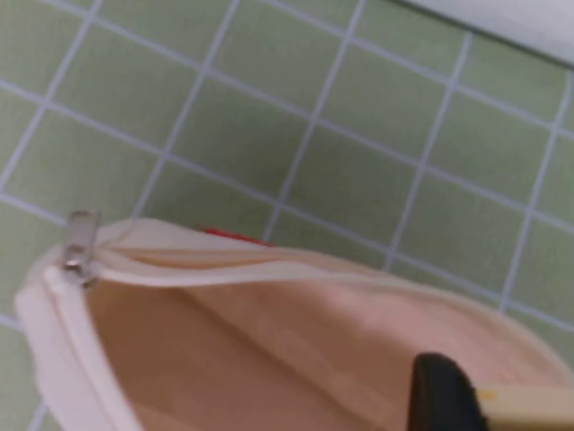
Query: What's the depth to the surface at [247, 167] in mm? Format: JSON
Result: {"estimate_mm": 275}
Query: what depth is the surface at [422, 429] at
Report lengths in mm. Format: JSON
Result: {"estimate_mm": 90}
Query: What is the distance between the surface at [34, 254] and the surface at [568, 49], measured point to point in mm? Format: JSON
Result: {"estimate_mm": 255}
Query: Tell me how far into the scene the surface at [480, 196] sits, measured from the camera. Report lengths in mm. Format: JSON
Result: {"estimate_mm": 302}
